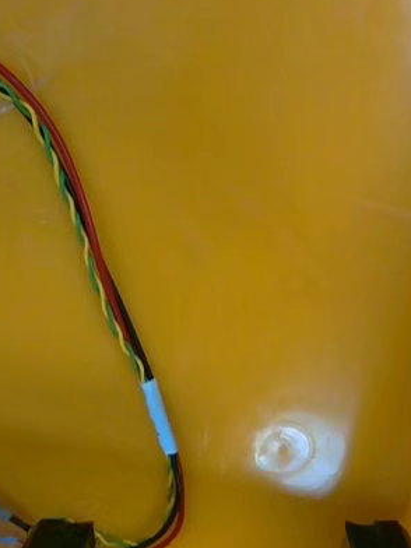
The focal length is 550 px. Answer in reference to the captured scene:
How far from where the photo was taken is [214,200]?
0.468 feet

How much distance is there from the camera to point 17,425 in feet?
0.540

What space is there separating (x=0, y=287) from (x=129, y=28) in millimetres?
75

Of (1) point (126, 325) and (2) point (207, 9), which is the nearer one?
(2) point (207, 9)

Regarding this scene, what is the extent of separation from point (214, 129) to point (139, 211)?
0.029 metres

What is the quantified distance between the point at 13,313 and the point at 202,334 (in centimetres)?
5.2

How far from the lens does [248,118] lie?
13.6 cm

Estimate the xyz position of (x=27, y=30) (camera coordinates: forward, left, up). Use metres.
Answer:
(0.129, 0.042, 0.057)

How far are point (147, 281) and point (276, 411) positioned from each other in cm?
5.5

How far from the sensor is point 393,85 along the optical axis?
0.133m

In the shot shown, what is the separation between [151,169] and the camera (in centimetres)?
14.0

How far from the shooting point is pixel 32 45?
0.427 feet

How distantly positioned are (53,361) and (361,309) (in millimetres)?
88

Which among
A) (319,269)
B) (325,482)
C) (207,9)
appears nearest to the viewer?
(207,9)

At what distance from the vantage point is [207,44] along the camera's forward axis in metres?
0.130

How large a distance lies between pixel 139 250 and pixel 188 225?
0.015 meters

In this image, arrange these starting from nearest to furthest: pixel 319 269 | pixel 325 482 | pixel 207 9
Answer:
pixel 207 9 < pixel 319 269 < pixel 325 482

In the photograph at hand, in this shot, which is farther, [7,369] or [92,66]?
[7,369]

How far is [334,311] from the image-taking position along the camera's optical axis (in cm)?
15.3

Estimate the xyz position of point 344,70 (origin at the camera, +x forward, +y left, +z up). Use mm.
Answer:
(132, -34, 49)

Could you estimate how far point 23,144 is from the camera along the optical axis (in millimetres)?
138

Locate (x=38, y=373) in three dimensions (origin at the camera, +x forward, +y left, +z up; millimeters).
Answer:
(159, 48, -28)
